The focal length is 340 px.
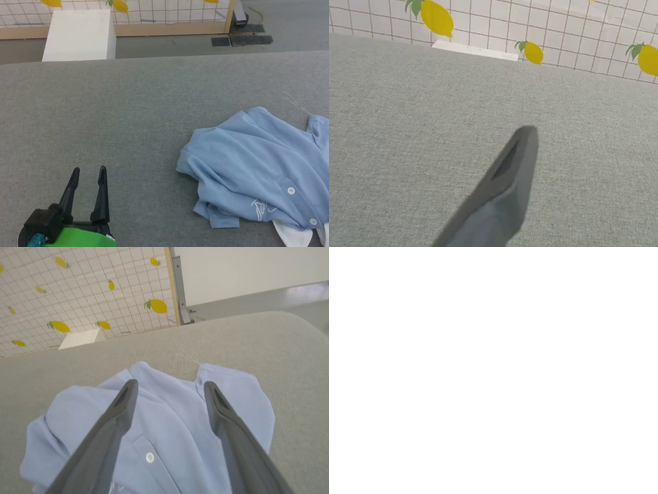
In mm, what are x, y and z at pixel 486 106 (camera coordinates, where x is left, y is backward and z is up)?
(5, -323, 17)

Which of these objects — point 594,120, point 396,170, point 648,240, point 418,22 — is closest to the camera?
point 648,240

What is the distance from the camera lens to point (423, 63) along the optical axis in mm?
397

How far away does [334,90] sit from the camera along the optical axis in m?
0.332

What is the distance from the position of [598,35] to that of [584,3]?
93 mm

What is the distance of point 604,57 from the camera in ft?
2.928

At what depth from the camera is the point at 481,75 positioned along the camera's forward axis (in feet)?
1.245

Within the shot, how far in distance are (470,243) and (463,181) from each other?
0.569ft

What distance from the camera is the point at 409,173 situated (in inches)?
9.83

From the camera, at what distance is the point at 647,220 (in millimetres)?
216

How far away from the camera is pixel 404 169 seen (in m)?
0.253

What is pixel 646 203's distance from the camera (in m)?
0.228

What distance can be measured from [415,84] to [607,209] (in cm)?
21.9

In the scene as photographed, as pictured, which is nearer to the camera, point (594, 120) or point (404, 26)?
point (594, 120)

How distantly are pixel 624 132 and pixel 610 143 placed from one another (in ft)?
0.090

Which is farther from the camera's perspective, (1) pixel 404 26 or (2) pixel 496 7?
(1) pixel 404 26

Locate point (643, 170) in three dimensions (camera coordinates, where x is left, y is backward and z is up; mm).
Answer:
(-122, -256, -40)

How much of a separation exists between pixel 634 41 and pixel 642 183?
0.718m

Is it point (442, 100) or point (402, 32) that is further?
point (402, 32)

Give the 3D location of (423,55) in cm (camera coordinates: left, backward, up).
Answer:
(7.8, -42.0, 8.0)

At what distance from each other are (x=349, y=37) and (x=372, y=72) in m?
0.115

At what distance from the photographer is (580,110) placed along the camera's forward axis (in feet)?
1.078

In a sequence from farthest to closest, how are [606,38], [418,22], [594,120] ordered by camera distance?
[418,22] → [606,38] → [594,120]
